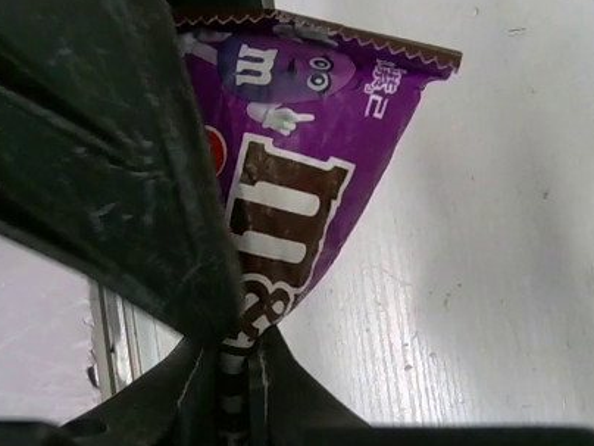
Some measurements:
Of point x=190, y=245 and point x=455, y=370, the shallower in depth is point x=190, y=245.
In camera coordinates, point x=86, y=223 has a depth of 9.8 cm.
The distance from the camera to point x=46, y=136 is 9.5 cm.
Point x=359, y=249 is farther from the camera than point x=305, y=168 by 15.0 cm.
Measured point to point, point x=86, y=223 and point x=474, y=187 are 18.0 cm apart.
The camera sees point x=474, y=187 at a depth of 24.1 cm.
The vector from point x=455, y=370 to point x=305, y=168 has a length of 15.9 cm.
